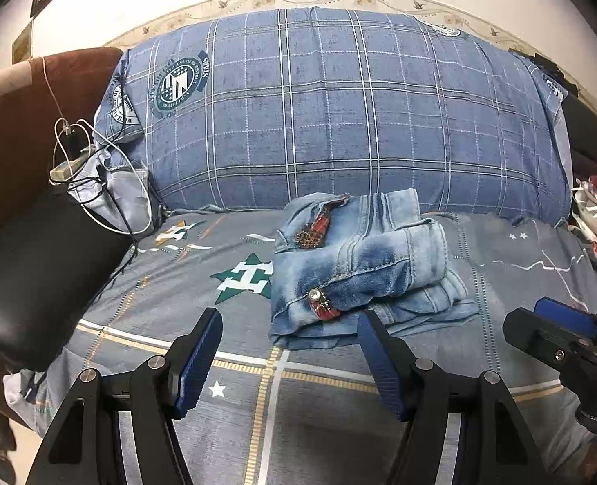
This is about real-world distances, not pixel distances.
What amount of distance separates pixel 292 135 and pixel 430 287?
358mm

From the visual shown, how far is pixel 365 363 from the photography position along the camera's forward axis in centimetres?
21.5

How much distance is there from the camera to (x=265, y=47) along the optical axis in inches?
15.27

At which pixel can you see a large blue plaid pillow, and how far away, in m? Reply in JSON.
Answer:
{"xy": [333, 108], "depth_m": 0.416}

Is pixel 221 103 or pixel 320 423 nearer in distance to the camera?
pixel 320 423

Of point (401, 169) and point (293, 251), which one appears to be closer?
point (293, 251)

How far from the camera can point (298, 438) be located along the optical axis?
0.531 ft

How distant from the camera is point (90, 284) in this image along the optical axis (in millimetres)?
300

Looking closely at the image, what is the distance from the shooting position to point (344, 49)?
379 millimetres

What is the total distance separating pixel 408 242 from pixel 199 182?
1.396ft

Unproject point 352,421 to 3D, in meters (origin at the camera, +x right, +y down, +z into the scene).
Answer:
(0.048, 0.152, 0.171)

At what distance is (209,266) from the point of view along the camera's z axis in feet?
1.12

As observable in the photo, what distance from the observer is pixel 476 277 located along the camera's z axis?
11.05 inches

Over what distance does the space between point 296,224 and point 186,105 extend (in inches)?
15.06

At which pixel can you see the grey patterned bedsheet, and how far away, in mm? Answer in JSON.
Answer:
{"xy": [251, 394], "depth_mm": 193}

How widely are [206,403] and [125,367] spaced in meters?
0.11

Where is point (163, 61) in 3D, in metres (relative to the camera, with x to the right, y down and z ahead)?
(-0.300, -0.417, 0.400)

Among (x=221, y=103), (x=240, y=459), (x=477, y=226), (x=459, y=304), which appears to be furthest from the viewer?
(x=221, y=103)

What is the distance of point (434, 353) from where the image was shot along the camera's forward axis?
0.689ft
